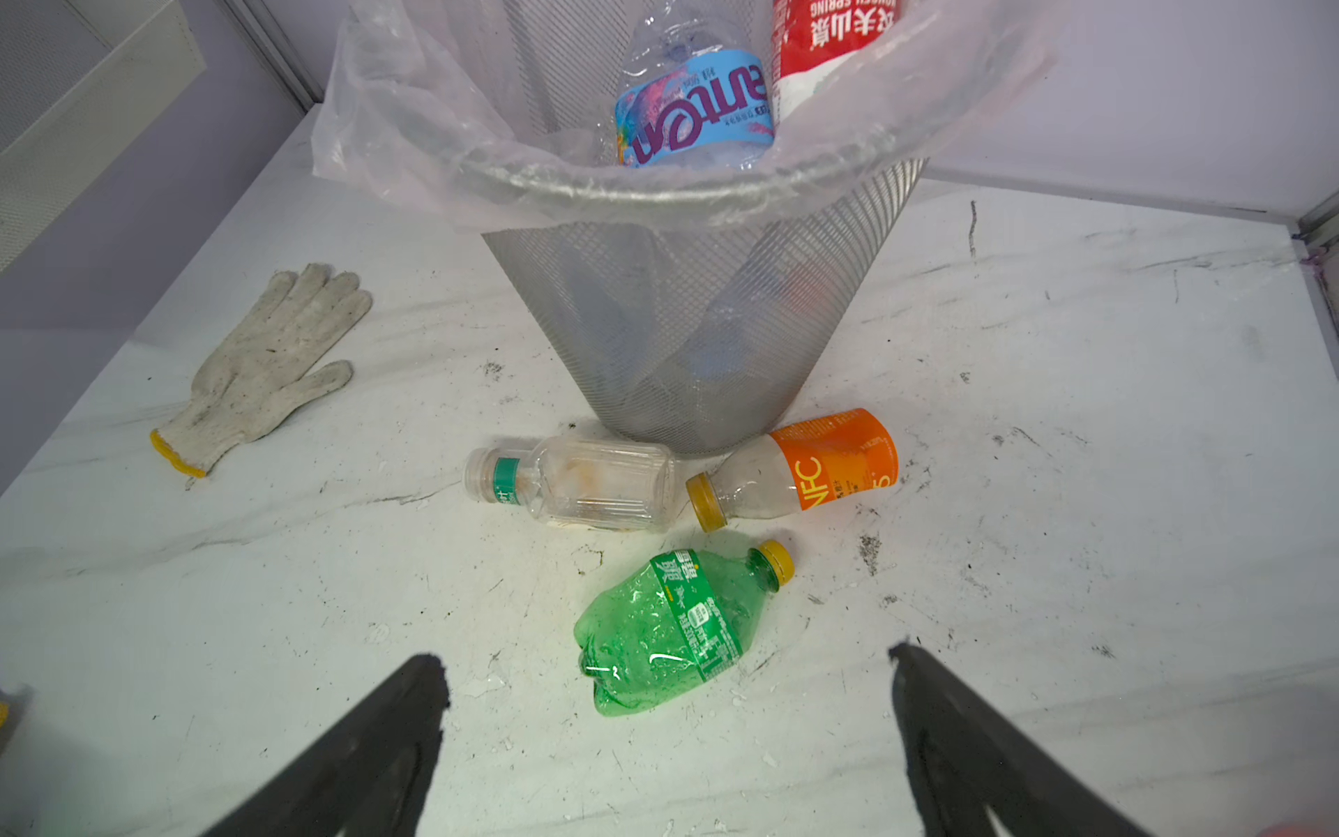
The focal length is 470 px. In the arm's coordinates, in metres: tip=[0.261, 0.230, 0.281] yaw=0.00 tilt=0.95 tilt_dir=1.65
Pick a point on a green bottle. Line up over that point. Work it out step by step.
Green bottle: pixel (662, 632)
Spot straight below the gripper: (698, 666)
Gap right in the image ≈ -0.022 m
Gap up in the image ≈ 0.018 m
Image right, in the arm's axes = (cos(yaw), sin(yaw)) = (cos(0.00), sin(0.00)) = (1.000, 0.000)
Image up, in the arm's axes = (-sin(yaw), cos(yaw)) = (0.000, 1.000)
Move = gap right × image right + gap up × image up = -0.022 × (1.000, 0.000) + 0.018 × (0.000, 1.000) = (-0.022, 0.018) m
Goal = tip + move = (0.261, 0.230) + (-0.022, 0.018) = (0.239, 0.248) m
Length of the move = √((-0.022)² + 0.018²) = 0.028 m
Lined up before moving (within 0.02 m)? 0.028 ≥ 0.02, so no
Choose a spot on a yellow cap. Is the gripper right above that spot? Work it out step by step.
Yellow cap: pixel (699, 486)
Spot straight below the gripper: (698, 666)
Gap right in the image ≈ 0.005 m
Gap up in the image ≈ 0.109 m
Image right, in the arm's axes = (cos(yaw), sin(yaw)) = (cos(0.00), sin(0.00)) = (1.000, 0.000)
Image up, in the arm's axes = (-sin(yaw), cos(yaw)) = (0.000, 1.000)
Move = gap right × image right + gap up × image up = 0.005 × (1.000, 0.000) + 0.109 × (0.000, 1.000) = (0.005, 0.109) m
Goal = tip + move = (0.261, 0.230) + (0.005, 0.109) = (0.266, 0.339) m
Length of the move = √(0.005² + 0.109²) = 0.109 m
Lined up (within 0.02 m)? 0.109 ≥ 0.02, so no
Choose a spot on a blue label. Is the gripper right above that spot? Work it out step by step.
Blue label: pixel (699, 106)
Spot straight below the gripper: (698, 666)
Gap right in the image ≈ 0.019 m
Gap up in the image ≈ 0.246 m
Image right, in the arm's axes = (cos(yaw), sin(yaw)) = (cos(0.00), sin(0.00)) = (1.000, 0.000)
Image up, in the arm's axes = (-sin(yaw), cos(yaw)) = (0.000, 1.000)
Move = gap right × image right + gap up × image up = 0.019 × (1.000, 0.000) + 0.246 × (0.000, 1.000) = (0.019, 0.246) m
Goal = tip + move = (0.261, 0.230) + (0.019, 0.246) = (0.280, 0.476) m
Length of the move = √(0.019² + 0.246²) = 0.247 m
Lined up (within 0.02 m)? 0.247 ≥ 0.02, so no
